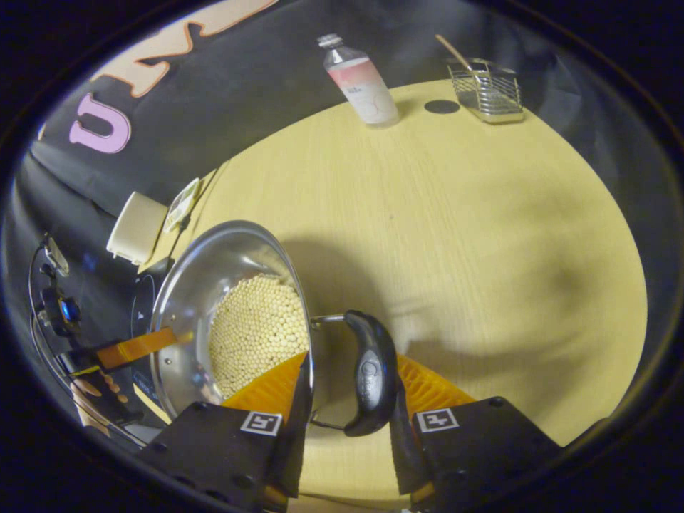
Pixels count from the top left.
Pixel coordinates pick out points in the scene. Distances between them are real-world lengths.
Can you estimate how far the point at [425, 271] is from the point at [470, 107]?
About 27 cm.
Can you estimate how far the point at [387, 119] is from the point at [427, 276]?
About 26 cm.
Can you estimate how far the point at [381, 371] is from the point at [421, 175]?
About 22 cm.
In this picture, how far from the camera is the point at [387, 119]?
Estimated at 27 cm.
Compare the depth of the point at [460, 331] and the point at [421, 175]; which is closer to the camera?
The point at [460, 331] is the nearer one.
depth from camera for the point at [381, 371]
The camera is 9 cm from the point at [381, 371].
